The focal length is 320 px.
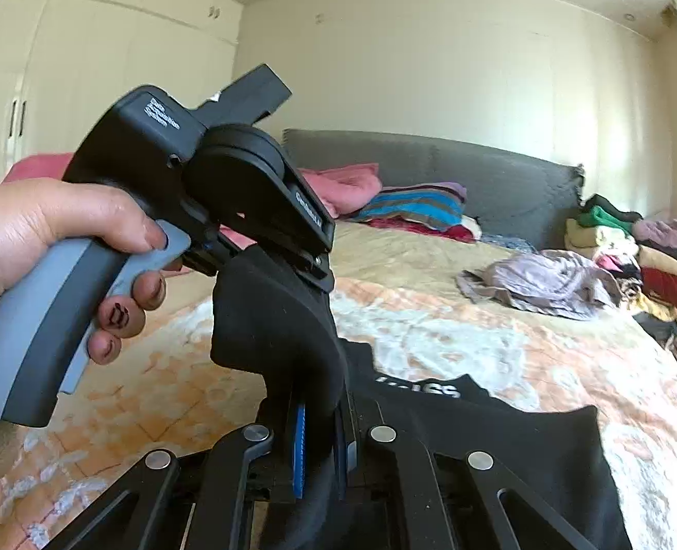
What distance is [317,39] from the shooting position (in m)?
2.179

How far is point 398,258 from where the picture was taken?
985 mm

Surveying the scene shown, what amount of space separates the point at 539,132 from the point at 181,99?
8.997ft

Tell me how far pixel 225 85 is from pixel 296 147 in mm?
1144

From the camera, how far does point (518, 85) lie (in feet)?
5.676

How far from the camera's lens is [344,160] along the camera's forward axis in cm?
212.4

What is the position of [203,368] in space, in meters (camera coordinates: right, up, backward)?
(-0.147, -0.101, -0.312)

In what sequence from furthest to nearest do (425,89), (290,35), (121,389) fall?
(290,35) > (425,89) > (121,389)

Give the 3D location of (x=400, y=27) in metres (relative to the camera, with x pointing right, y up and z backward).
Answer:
(0.532, 1.986, -1.930)

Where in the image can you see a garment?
(279,326)

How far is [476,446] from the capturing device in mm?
220

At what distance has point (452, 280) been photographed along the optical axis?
81.7 cm

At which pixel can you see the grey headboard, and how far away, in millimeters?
(476, 171), 1819 millimeters

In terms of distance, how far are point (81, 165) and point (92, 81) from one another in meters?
2.276

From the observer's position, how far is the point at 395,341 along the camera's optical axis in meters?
0.427

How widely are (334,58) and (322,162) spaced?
985 millimetres

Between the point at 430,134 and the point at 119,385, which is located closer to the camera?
the point at 119,385

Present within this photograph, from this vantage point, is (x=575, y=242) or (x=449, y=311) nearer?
(x=449, y=311)

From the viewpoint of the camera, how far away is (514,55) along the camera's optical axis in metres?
1.672
